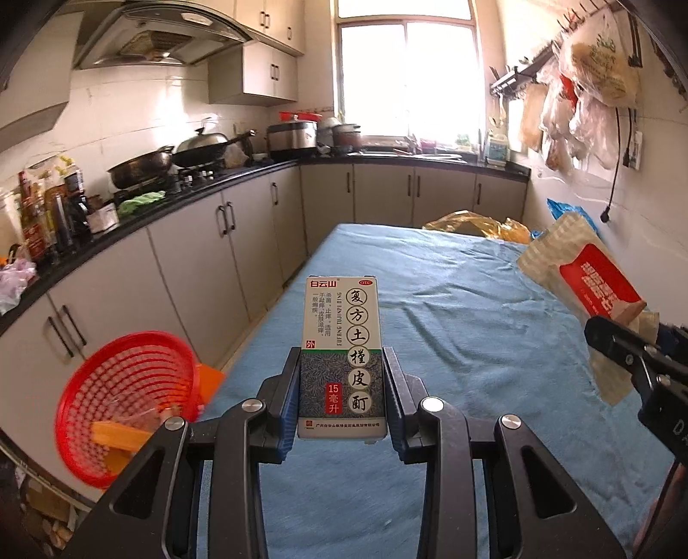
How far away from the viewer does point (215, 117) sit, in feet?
About 4 ft.
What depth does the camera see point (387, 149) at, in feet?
About 6 ft.
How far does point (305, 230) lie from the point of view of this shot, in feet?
About 6 ft.
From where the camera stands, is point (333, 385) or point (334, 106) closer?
Point (333, 385).
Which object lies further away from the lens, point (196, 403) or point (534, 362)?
Point (534, 362).
